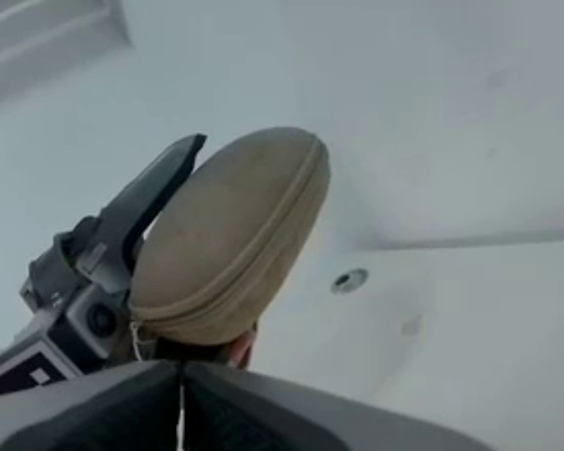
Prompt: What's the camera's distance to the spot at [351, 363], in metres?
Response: 0.357

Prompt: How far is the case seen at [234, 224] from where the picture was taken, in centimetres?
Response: 13.1

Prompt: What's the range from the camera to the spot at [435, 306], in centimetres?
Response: 37.3

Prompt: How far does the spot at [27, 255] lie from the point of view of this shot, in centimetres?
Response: 68.5

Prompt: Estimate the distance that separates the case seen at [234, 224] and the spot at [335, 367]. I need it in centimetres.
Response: 29.8

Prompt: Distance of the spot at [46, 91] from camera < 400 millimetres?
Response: No.

